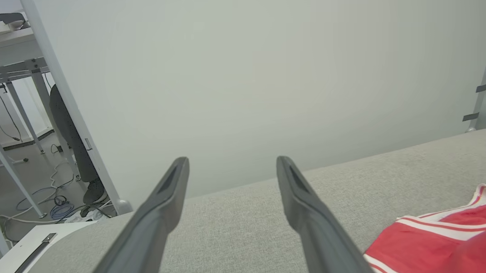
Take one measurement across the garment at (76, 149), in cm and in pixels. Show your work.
Physical size ≈ 44.1 cm
Opposite edges: (50, 93), (91, 181)
Apparent size = sqrt((91 - 50)^2 + (181 - 93)^2) = 97 px
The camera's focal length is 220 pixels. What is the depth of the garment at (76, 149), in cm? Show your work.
Depth = focal length * physical size / apparent size = 220 * 44.1 / 97 = 100.0 cm
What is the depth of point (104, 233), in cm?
38.8
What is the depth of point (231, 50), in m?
0.534
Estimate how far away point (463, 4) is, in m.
0.534
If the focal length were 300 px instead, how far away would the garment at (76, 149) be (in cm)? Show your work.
Depth = focal length * physical size / apparent size = 300 * 44.1 / 97 = 136.4 cm
